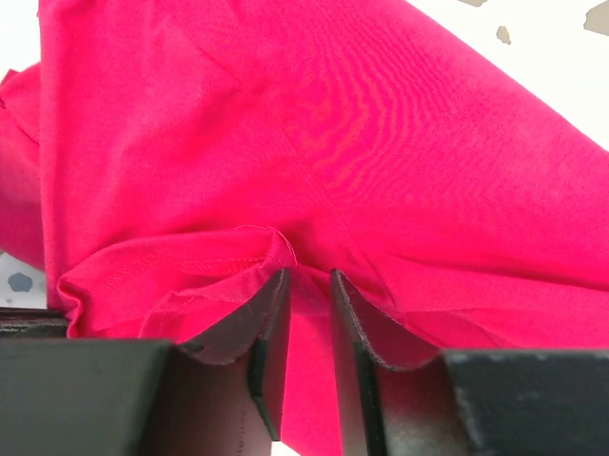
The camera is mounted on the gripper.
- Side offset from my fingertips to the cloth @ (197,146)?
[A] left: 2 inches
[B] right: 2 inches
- [A] left: 2 inches
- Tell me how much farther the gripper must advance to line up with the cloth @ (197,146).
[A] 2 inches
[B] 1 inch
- [A] 2 inches
